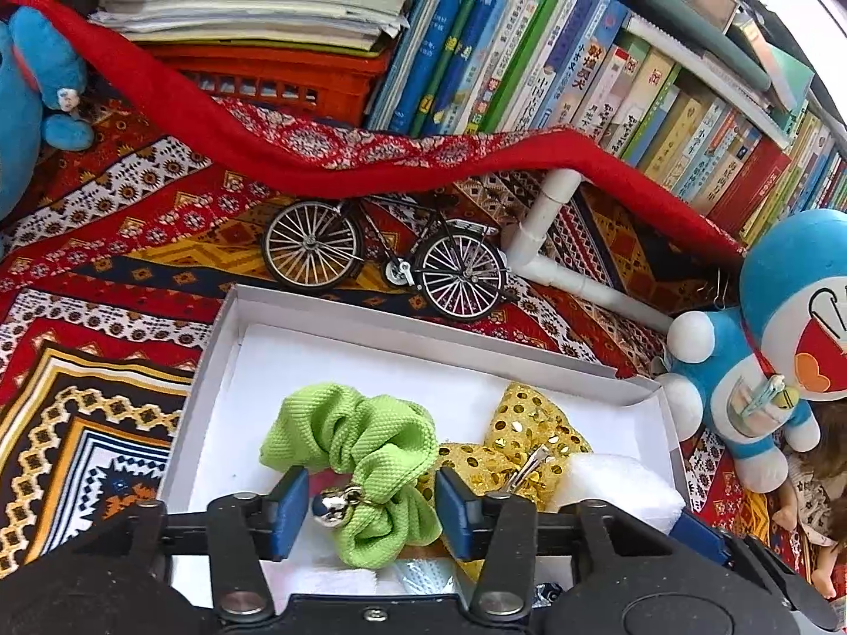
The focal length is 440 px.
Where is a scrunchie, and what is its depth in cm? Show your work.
Location: (382, 441)
Endpoints: (303, 387), (431, 542)
Size in pixels = sqrt((431 - 303)**2 + (542 - 387)**2) = 201 px
Actual size ~ 7.6 cm
Distance from the camera = focal length * actual size / size in pixels = 440 * 7.6 / 201 = 16.6 cm
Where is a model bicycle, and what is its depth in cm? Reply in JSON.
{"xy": [313, 245], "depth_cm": 28.5}
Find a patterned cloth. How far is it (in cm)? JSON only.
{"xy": [66, 361], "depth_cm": 20.9}
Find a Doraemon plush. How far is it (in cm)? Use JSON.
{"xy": [747, 369], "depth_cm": 24.3}
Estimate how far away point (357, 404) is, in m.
0.16
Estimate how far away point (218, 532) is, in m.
0.08
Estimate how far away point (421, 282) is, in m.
0.30
